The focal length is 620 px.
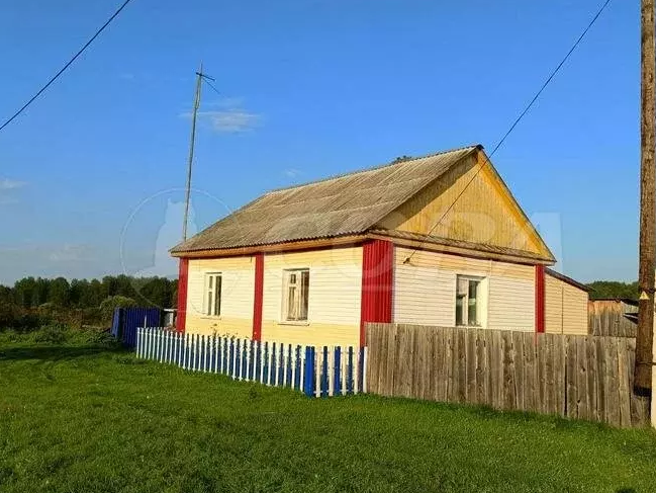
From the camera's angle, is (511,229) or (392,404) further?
(511,229)

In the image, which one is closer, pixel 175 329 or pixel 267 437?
pixel 267 437

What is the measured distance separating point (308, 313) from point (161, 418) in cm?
739

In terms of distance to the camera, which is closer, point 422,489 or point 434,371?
point 422,489

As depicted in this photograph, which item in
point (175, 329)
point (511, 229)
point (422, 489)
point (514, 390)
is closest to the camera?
point (422, 489)

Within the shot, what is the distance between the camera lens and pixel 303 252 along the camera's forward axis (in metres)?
16.3

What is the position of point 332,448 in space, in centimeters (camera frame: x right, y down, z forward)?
(5, 236, 718)

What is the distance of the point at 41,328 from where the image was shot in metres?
29.7

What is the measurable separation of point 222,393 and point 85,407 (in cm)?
271

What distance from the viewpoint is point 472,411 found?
1005 centimetres

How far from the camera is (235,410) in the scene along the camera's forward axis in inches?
387

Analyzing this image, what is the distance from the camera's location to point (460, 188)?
16557mm

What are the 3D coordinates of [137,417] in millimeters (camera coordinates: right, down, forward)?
(-2714, 2449, 8947)

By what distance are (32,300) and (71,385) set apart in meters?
48.3

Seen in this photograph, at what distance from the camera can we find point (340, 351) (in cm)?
1221

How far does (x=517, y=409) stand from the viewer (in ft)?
32.4

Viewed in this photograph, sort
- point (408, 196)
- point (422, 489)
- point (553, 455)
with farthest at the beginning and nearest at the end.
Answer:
1. point (408, 196)
2. point (553, 455)
3. point (422, 489)

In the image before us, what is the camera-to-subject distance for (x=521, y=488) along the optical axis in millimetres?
5806

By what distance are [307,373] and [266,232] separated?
7.08 m

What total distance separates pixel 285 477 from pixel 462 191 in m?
12.0

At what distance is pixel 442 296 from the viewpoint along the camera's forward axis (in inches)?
619

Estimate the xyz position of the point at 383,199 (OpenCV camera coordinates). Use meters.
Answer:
(1.44, -1.19, 15.95)

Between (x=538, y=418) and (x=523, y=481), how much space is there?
3.48 meters
